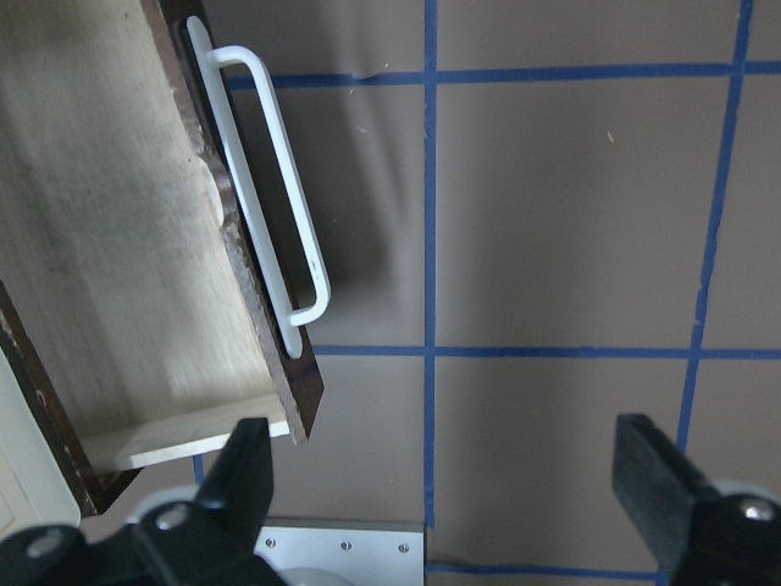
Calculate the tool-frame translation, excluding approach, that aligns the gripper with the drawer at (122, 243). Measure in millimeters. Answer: Shift 204 millimeters to the left and 23 millimeters up.
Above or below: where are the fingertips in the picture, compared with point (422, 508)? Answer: In the picture, the fingertips are above point (422, 508).
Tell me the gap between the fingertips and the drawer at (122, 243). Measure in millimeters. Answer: My estimate: 309 millimeters.
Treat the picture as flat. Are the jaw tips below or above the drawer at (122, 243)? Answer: In the picture, the jaw tips are below the drawer at (122, 243).
